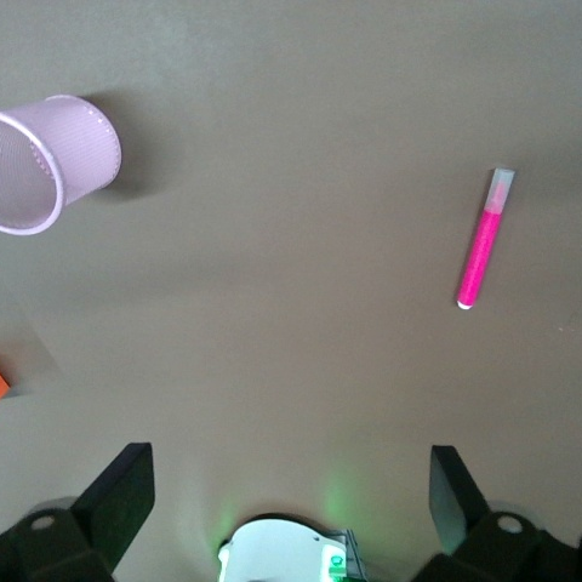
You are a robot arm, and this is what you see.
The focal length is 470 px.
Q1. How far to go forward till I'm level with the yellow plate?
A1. I'd need a view that shows the yellow plate, and this one doesn't.

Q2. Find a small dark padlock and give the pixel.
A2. I can't tell, because I don't see any small dark padlock.

